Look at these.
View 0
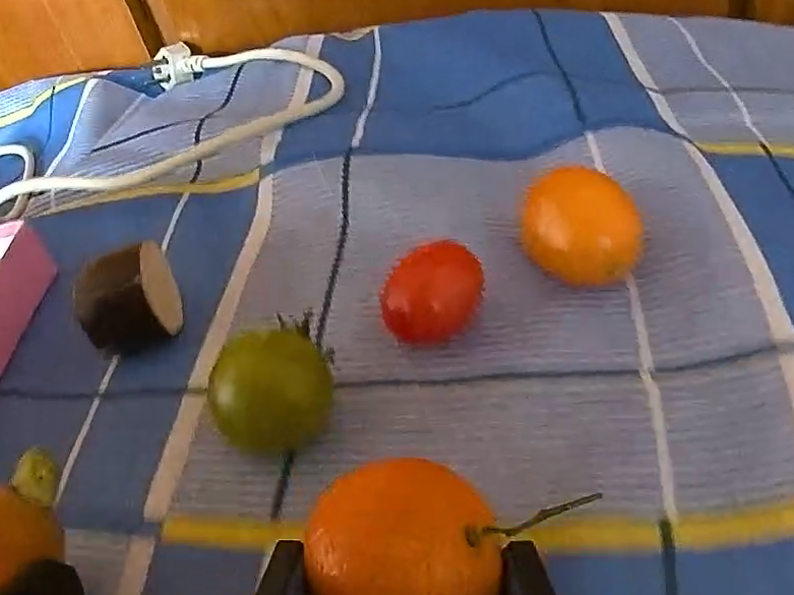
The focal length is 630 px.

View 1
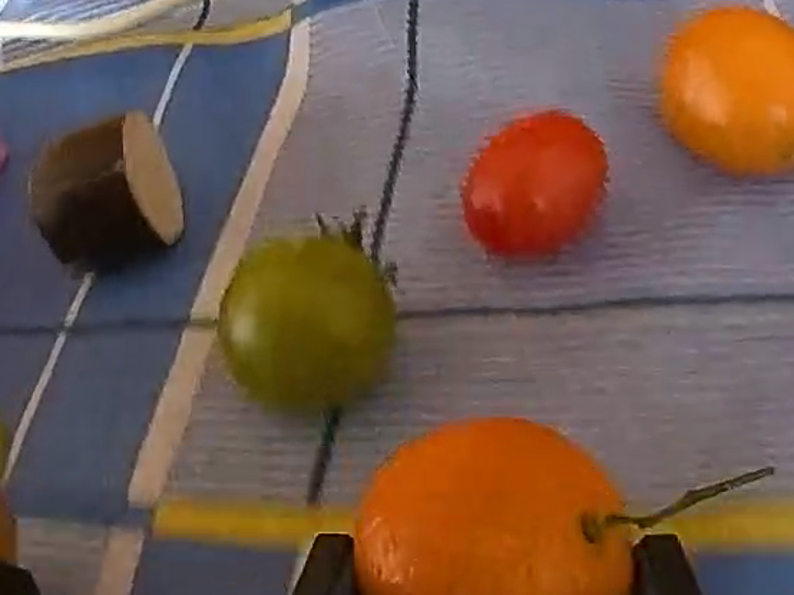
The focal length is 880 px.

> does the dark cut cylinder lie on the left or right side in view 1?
left
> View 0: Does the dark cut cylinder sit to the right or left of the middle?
left
